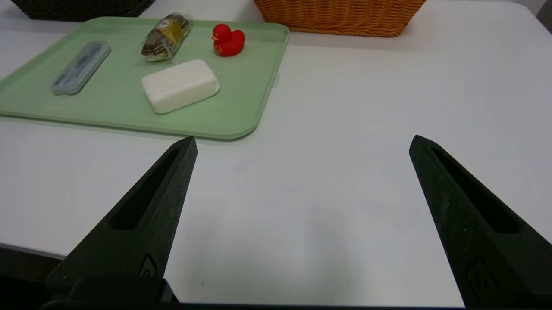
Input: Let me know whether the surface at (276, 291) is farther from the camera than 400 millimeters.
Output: nope
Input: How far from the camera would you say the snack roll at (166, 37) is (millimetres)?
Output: about 417 millimeters
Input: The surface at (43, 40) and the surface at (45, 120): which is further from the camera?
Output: the surface at (43, 40)
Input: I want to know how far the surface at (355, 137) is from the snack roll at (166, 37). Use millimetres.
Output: about 318 millimeters
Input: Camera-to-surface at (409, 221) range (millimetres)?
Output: about 237 millimeters
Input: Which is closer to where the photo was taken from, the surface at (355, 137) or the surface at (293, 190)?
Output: the surface at (293, 190)
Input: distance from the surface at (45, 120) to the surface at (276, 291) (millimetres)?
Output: about 354 millimeters
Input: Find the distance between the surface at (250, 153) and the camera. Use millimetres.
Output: about 295 millimeters
